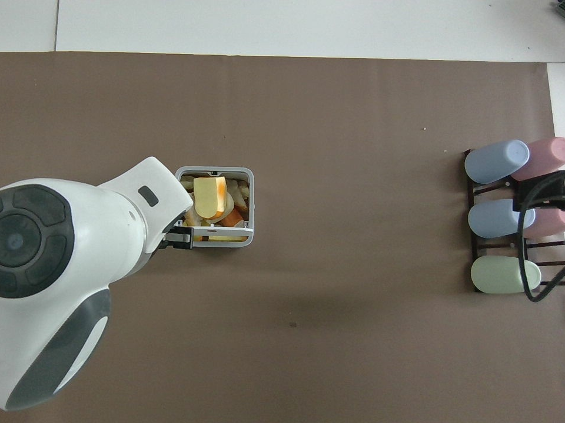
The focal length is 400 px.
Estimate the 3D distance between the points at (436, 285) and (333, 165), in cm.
33.6
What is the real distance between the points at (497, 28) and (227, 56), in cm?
63.6
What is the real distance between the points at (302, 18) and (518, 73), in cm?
51.2
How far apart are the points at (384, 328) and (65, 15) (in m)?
1.003
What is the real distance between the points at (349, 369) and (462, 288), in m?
0.298
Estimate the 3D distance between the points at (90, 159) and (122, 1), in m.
0.388
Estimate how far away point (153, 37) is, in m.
0.935
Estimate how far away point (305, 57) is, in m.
0.933
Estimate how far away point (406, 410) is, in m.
0.825
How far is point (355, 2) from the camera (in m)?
0.961
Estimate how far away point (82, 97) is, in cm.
91.3
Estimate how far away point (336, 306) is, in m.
0.857
